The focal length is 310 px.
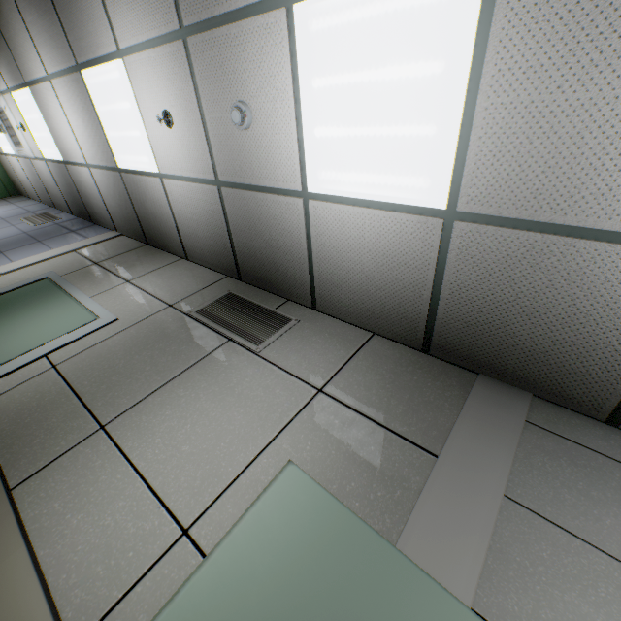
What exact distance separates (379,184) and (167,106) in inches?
83.2

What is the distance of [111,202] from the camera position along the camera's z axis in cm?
452

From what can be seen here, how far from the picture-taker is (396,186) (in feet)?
5.74

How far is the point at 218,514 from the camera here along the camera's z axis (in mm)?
1452

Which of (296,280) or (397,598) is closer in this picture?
(397,598)

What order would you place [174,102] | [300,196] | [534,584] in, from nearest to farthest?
[534,584]
[300,196]
[174,102]

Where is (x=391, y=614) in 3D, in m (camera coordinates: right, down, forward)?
(0.26, 0.97, 0.99)

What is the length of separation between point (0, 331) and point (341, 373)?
10.4ft

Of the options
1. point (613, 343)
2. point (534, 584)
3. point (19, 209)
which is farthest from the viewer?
point (19, 209)

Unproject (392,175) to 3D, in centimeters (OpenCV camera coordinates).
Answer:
(46, -76, 173)

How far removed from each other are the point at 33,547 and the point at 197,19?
3.08 m

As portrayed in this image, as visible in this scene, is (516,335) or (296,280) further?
(296,280)

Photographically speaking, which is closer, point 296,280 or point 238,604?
point 238,604

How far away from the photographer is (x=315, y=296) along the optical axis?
2650mm

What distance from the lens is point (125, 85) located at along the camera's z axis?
115 inches

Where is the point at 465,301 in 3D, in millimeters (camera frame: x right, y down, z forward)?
(908, -54, 1822)

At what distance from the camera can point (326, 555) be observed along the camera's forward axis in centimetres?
111

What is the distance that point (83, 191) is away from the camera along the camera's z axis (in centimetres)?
502

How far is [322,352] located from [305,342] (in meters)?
0.19

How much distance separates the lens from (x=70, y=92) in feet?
12.0

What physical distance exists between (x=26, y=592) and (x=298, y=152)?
253 cm

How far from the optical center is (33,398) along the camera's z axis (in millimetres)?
2152

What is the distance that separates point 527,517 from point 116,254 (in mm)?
4885
